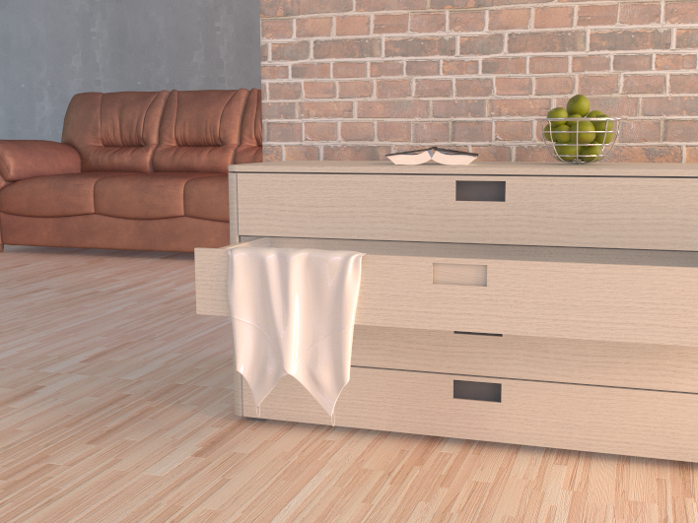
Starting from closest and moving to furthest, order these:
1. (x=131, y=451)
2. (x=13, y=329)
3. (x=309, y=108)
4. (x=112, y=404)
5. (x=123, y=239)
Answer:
(x=131, y=451) < (x=112, y=404) < (x=309, y=108) < (x=13, y=329) < (x=123, y=239)

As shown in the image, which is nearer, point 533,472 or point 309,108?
point 533,472

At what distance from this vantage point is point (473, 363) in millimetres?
1881

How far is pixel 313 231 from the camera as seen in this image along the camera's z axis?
196 cm

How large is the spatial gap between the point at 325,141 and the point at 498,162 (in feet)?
1.64

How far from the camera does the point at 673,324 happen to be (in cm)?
154

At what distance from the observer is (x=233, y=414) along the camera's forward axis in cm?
216

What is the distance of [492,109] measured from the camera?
7.36ft

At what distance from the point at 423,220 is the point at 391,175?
12cm

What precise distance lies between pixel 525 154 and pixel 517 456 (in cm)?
79

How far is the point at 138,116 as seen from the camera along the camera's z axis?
555 centimetres

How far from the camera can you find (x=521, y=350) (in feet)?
6.05

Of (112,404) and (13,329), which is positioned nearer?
(112,404)

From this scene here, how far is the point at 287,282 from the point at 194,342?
1.25m

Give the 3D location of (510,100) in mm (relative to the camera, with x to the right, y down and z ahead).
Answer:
(412, -411, 2226)

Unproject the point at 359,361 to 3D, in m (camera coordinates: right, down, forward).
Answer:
(0.02, 0.23, 1.97)

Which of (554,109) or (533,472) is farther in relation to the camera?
(554,109)

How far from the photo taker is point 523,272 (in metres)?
1.61

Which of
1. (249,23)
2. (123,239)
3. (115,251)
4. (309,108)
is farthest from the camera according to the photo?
(249,23)

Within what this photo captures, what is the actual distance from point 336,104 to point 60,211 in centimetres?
304

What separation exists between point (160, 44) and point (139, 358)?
14.3ft

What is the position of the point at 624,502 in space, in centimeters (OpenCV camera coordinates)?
(51, 45, 162)

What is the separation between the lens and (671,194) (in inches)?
67.1
